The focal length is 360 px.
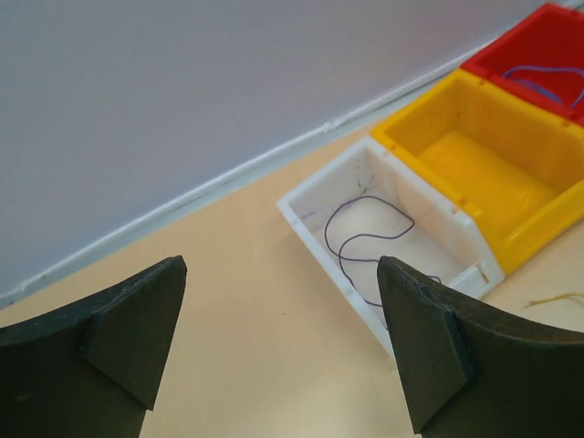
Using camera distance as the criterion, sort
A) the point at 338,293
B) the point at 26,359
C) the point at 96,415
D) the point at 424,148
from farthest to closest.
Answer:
1. the point at 424,148
2. the point at 338,293
3. the point at 96,415
4. the point at 26,359

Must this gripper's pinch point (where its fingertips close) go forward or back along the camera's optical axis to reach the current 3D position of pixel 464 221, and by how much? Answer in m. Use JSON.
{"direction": "forward", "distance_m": 0.141}

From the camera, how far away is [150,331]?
0.114 m

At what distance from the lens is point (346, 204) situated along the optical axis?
0.414m

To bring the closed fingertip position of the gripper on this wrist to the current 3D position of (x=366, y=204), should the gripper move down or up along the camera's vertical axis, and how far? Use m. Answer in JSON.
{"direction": "up", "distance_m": 0.038}

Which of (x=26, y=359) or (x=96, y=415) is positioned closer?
(x=26, y=359)

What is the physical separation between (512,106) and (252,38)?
0.270 metres

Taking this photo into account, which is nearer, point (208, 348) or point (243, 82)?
point (208, 348)

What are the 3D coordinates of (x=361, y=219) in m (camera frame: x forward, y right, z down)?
(0.404, 0.076, -0.005)

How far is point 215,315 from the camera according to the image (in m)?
0.413

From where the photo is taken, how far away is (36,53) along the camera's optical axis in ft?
1.084

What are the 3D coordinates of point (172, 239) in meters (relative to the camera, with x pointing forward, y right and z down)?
(0.492, -0.169, 0.021)

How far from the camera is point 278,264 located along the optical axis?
419mm

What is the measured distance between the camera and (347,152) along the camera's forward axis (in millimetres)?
366

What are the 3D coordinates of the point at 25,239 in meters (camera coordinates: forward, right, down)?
(0.500, -0.381, 0.022)

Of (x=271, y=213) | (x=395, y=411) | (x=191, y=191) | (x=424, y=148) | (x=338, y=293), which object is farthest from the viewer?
(x=191, y=191)

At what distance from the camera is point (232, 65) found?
399 mm

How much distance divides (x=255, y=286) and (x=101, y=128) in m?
0.255

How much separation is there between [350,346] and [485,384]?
11.60 inches

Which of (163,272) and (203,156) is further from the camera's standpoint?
(203,156)

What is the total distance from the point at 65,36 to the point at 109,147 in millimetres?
132

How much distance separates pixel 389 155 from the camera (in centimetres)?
34.6

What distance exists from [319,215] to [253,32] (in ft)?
0.686

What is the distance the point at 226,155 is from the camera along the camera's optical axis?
0.499 metres

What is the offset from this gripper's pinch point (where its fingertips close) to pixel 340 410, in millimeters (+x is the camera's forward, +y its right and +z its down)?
(174, 48, 153)

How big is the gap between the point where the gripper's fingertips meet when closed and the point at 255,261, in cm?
28.6

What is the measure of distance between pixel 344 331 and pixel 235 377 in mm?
123
